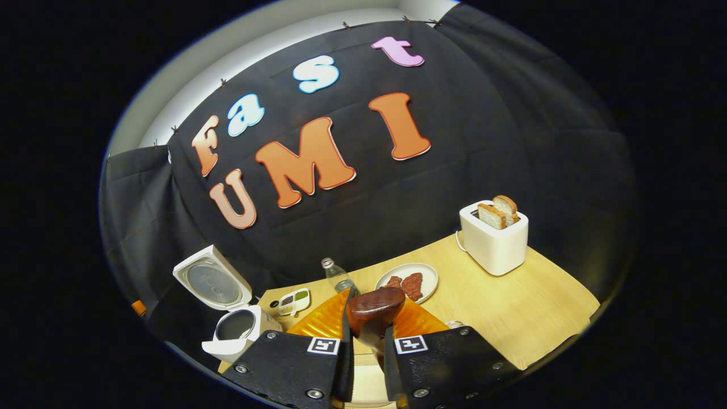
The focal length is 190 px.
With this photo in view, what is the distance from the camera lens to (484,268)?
0.400 m

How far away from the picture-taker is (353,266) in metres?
0.830

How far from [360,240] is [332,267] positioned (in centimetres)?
33.6

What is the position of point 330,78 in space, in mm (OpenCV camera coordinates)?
(-143, -611, 566)

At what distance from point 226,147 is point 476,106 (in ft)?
3.909

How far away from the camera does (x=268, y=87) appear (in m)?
0.575

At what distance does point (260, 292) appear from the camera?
95.1 cm

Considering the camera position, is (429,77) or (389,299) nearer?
(389,299)

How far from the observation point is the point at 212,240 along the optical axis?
826 millimetres

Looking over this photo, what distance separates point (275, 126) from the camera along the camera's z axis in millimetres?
633

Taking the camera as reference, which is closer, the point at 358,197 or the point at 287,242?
the point at 358,197

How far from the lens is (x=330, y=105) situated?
607 mm

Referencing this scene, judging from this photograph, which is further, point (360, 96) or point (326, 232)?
point (326, 232)

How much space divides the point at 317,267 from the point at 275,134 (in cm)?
72.4

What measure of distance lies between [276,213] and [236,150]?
40.6cm

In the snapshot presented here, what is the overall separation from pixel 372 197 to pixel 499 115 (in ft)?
2.488

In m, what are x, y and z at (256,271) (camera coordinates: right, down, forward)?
(-0.664, 0.436, 0.909)

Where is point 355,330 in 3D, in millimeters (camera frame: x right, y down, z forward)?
(-5, 76, 79)

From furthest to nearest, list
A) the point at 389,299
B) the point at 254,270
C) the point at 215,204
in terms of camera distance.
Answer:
the point at 254,270
the point at 215,204
the point at 389,299

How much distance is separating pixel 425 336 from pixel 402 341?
0.012m

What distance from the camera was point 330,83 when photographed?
57.4 centimetres

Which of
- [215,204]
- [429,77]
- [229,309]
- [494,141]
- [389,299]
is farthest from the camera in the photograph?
[215,204]

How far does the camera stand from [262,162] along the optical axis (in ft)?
2.226
